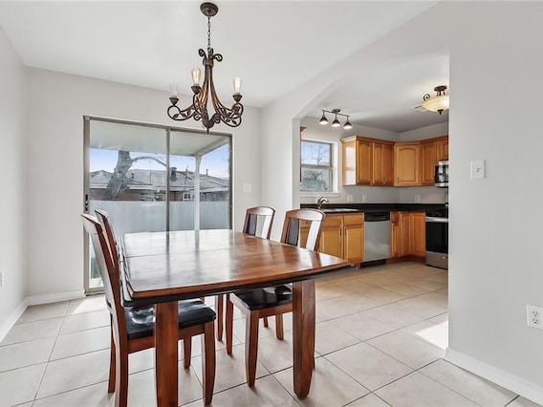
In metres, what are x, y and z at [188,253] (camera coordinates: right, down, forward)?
(-0.48, 0.29, 1.65)

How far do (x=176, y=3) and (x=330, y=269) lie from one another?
2042 millimetres

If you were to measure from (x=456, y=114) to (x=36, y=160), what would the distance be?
3765mm

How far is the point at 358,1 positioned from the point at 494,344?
7.72ft

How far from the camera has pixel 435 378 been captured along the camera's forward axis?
1765 mm

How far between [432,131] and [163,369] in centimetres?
562

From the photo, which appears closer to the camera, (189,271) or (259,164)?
(189,271)

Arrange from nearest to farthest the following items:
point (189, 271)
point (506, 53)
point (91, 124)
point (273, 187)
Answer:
point (189, 271), point (506, 53), point (91, 124), point (273, 187)

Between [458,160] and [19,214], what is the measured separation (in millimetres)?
3685

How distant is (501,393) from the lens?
164cm

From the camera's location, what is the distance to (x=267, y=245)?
1.95 m

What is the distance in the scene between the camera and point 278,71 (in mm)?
3060

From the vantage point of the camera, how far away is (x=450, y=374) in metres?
1.82

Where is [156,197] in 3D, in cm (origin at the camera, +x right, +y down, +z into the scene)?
(-145, -8, 358)

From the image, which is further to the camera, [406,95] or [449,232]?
[406,95]

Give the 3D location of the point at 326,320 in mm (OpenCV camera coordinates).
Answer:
(487, 1047, 2598)

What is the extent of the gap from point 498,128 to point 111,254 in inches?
85.5

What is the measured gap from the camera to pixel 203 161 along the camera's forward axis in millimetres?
3928

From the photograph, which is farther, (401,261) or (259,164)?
(401,261)

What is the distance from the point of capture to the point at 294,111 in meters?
3.52

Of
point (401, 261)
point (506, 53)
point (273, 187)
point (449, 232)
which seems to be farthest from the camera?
point (401, 261)

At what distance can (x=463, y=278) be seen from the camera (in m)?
1.92

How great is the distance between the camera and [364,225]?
4.51 metres
